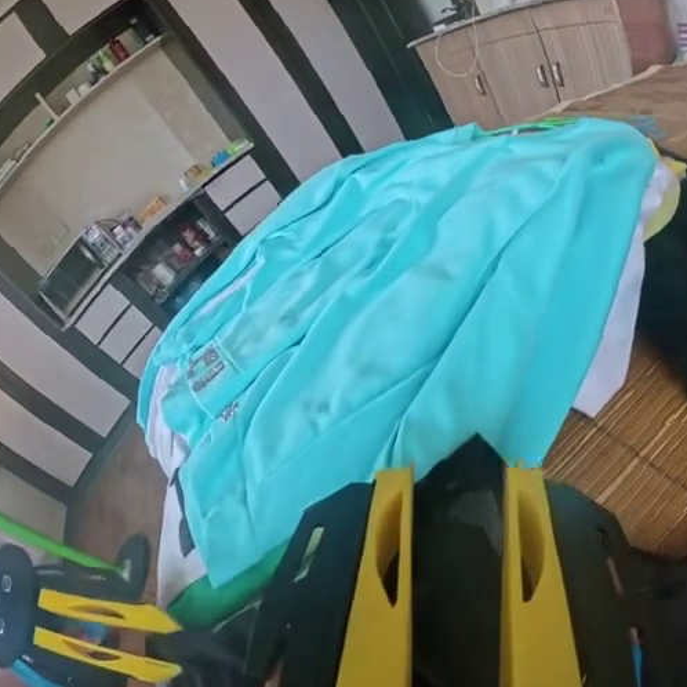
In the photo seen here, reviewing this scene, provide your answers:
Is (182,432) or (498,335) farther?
(182,432)

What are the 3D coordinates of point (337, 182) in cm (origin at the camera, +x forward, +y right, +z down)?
(61.4, -2.0, -25.4)

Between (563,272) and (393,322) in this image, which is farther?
(393,322)

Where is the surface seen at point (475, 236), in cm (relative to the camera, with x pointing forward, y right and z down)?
(29.6, 9.8, -8.8)

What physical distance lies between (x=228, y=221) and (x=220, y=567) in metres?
2.83

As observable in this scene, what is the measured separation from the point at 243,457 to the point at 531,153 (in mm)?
382

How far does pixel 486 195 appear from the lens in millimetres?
319

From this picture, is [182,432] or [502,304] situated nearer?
[502,304]

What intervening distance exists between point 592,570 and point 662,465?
184 mm

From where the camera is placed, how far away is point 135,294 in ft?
8.82

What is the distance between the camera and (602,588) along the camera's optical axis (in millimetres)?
53

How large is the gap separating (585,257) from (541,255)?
0.03 m

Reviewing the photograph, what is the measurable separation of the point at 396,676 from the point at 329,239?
548 millimetres

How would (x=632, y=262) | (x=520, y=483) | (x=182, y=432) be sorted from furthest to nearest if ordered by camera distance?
(x=182, y=432), (x=632, y=262), (x=520, y=483)

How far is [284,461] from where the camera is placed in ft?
0.89

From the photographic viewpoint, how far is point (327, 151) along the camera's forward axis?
2.85 m

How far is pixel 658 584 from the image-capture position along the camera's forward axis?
0.380 ft

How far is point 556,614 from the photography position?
51 millimetres

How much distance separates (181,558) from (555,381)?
316 millimetres

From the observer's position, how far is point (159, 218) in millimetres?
2642

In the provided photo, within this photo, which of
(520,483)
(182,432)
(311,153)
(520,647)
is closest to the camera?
(520,647)

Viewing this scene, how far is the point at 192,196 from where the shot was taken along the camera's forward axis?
2.62m

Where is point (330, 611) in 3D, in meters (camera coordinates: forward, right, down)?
(0.063, -0.005, 0.051)
